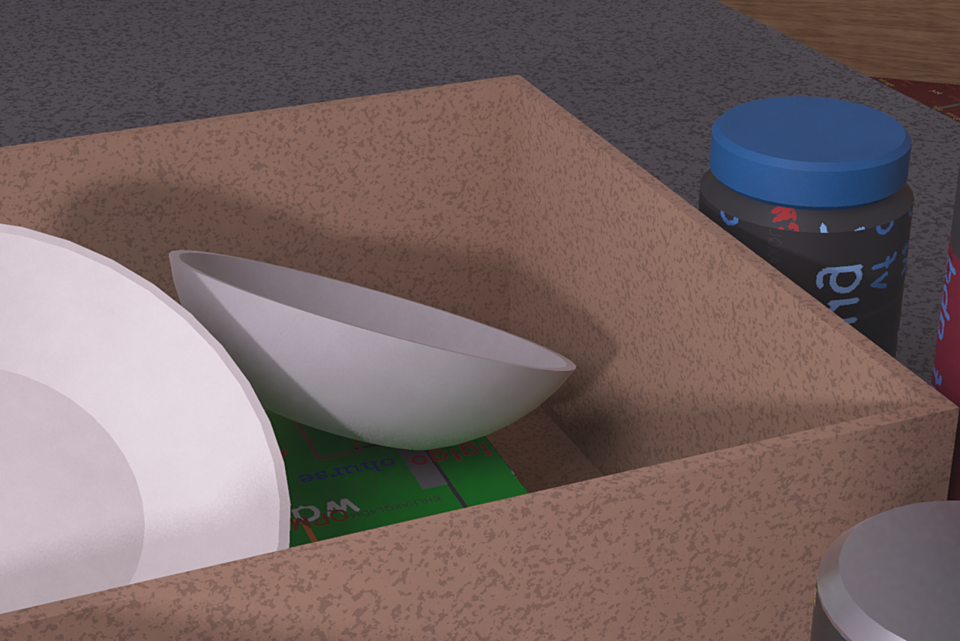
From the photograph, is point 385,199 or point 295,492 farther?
point 385,199

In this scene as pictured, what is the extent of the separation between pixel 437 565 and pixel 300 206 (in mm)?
261

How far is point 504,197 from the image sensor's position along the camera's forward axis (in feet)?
2.173

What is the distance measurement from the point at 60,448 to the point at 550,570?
145mm

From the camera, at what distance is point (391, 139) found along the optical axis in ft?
2.081

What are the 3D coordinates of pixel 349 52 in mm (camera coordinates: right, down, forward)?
(-75, -153, 1044)

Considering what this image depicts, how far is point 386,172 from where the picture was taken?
25.16 inches

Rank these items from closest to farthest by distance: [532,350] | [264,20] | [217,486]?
[217,486] → [532,350] → [264,20]

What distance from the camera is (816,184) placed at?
0.526 meters

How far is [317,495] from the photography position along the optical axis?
21.77 inches

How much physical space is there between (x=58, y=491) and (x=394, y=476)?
125mm

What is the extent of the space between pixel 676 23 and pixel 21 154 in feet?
1.925

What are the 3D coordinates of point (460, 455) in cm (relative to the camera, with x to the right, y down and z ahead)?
(-0.6, 4.2, 57.4)

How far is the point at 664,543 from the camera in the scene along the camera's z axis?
0.416 m

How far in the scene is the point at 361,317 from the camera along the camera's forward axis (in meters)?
0.621

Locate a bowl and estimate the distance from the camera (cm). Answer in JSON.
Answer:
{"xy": [361, 362], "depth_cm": 50.5}

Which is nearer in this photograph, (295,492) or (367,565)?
(367,565)

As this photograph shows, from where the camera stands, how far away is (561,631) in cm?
41.5
